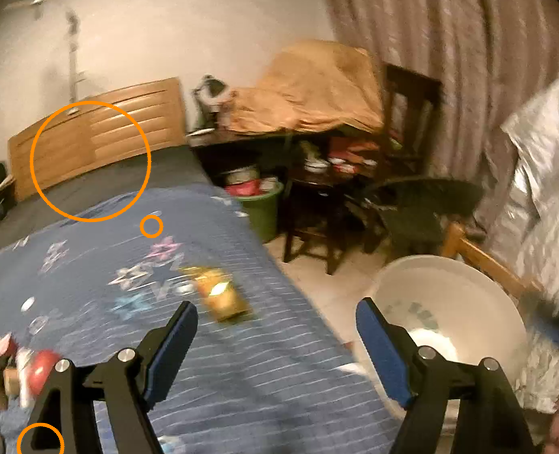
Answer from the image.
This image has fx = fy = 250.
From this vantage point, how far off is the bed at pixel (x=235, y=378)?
0.208 metres
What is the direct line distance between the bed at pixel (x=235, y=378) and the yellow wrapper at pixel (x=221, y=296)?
0.103 metres
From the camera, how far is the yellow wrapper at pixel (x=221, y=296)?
0.282 metres
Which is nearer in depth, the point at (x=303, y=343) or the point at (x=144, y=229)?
the point at (x=303, y=343)
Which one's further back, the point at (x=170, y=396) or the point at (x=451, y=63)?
the point at (x=451, y=63)
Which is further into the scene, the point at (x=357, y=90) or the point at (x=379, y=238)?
the point at (x=379, y=238)
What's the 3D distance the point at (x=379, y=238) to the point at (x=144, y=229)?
1.224 metres
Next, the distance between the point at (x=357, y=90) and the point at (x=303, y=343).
1.341 metres
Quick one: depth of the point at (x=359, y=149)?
1.239 metres
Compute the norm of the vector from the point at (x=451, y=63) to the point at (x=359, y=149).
0.702 metres
